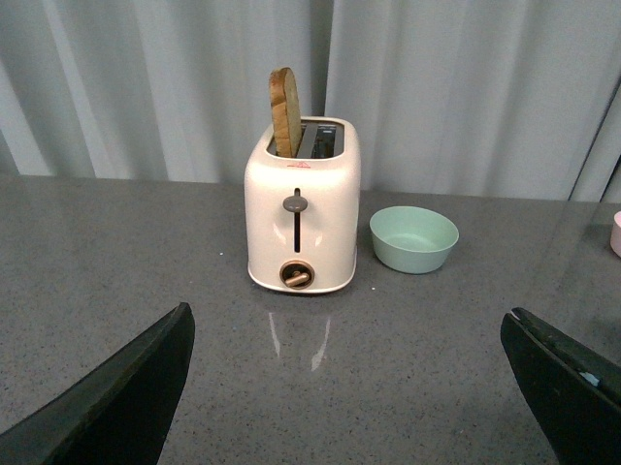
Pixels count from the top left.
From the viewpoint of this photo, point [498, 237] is 61 cm away.
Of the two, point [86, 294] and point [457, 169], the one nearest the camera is point [86, 294].
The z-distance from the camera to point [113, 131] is 71 cm.
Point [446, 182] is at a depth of 73 cm.
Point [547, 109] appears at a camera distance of 63 cm.
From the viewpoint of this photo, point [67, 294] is 47 cm away.
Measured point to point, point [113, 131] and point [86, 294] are 36 cm apart.
